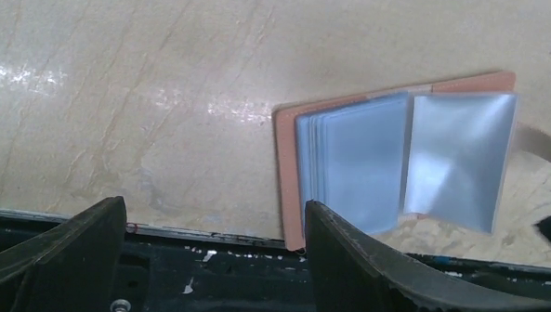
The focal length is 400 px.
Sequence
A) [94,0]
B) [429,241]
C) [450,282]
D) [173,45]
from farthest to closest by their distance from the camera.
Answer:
1. [429,241]
2. [173,45]
3. [94,0]
4. [450,282]

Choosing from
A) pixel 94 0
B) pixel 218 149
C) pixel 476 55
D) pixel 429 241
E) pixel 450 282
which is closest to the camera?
pixel 450 282

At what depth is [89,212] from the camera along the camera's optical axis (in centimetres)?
11.8

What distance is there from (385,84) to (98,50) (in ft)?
0.555

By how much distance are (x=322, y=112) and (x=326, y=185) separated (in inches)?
1.93

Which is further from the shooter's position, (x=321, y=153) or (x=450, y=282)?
(x=321, y=153)

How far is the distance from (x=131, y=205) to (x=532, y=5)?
0.909 feet

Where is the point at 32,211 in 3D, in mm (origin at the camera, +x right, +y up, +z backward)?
(-144, -33, -224)

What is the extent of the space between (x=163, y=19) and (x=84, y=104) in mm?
63

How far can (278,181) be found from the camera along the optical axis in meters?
0.264

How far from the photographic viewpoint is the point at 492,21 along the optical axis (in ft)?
0.836

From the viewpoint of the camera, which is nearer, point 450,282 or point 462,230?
point 450,282

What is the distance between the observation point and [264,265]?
0.290 m

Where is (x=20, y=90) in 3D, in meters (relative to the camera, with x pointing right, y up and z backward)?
(-0.131, 0.034, -0.192)

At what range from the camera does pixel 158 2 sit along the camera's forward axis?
0.193 m

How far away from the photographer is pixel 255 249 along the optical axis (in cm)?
28.3

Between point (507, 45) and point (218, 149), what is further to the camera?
point (507, 45)

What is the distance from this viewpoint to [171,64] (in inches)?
8.22

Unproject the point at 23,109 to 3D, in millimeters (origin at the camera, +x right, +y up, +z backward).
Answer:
(-133, 25, -196)

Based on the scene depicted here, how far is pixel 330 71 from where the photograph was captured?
0.238 metres

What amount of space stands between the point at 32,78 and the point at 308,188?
0.172m

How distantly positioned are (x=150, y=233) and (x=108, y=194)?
3.9 centimetres

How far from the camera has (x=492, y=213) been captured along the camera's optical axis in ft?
0.900
